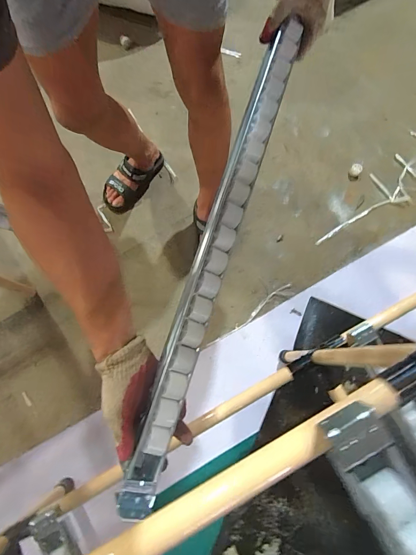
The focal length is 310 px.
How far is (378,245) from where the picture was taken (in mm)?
994

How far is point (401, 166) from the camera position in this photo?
1078 millimetres

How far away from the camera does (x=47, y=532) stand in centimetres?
55.0

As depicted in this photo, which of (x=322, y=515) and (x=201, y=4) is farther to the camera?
(x=322, y=515)

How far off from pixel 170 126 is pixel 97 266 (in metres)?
0.924

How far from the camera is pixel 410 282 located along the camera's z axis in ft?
2.922

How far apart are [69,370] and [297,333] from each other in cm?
65.9

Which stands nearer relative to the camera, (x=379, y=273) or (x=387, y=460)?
(x=387, y=460)

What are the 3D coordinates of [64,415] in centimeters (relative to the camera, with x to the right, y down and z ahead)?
(-39.5, 38.1, 86.7)

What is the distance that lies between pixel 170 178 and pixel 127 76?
36.9 centimetres

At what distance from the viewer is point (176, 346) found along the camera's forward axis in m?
0.417

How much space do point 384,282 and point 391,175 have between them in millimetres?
412

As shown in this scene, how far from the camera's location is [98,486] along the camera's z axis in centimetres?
57.6

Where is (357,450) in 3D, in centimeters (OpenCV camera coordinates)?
(11.8, 13.6, 24.7)

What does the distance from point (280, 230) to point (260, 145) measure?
1.890ft

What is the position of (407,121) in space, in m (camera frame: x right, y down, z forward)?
(0.729, -0.571, 1.144)

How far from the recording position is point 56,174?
317 mm

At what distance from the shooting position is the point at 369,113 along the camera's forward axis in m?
1.132

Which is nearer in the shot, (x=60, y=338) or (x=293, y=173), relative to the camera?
(x=60, y=338)

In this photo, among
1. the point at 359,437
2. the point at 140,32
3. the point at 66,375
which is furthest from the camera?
the point at 140,32

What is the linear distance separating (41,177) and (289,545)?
3.106 ft

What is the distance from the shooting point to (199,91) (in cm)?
61.4

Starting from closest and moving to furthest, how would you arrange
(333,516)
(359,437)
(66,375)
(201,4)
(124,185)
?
(359,437) < (201,4) < (333,516) < (66,375) < (124,185)
